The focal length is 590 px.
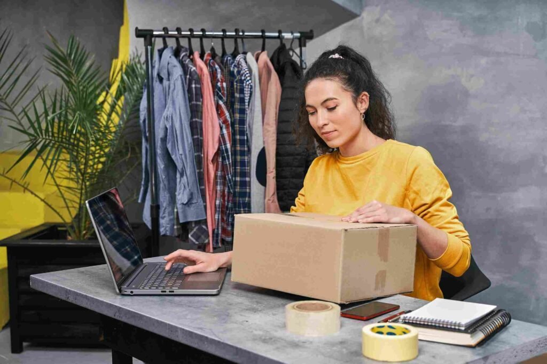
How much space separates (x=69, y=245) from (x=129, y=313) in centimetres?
195

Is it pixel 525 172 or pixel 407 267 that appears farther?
pixel 525 172

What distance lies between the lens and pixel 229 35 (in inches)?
123

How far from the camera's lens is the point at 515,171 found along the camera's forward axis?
2.84m

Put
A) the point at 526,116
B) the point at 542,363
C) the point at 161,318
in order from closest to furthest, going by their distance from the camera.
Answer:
1. the point at 161,318
2. the point at 542,363
3. the point at 526,116

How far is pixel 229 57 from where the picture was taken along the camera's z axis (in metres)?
3.12

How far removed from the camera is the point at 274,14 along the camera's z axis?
3545mm

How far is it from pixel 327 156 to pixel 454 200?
4.22 feet

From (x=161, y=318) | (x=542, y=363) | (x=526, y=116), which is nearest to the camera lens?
(x=161, y=318)

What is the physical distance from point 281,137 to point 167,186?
646mm

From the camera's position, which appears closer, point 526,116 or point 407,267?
point 407,267

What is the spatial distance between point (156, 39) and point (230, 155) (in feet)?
4.20

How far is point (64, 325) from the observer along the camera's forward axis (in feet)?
10.3

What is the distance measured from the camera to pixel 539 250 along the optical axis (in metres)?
2.79

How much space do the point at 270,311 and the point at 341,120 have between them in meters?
0.77

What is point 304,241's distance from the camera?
1262mm

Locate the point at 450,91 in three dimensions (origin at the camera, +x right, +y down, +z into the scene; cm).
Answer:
(92, -47, 304)

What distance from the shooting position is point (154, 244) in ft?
10.3

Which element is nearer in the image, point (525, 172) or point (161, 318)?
point (161, 318)

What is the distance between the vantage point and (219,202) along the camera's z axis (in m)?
3.06

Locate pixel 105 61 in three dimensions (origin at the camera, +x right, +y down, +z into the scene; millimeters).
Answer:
(-1399, -1007, 4883)

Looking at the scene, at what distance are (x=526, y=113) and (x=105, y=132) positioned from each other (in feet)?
7.28

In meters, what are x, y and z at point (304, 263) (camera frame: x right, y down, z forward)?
(0.07, 0.18, 1.27)
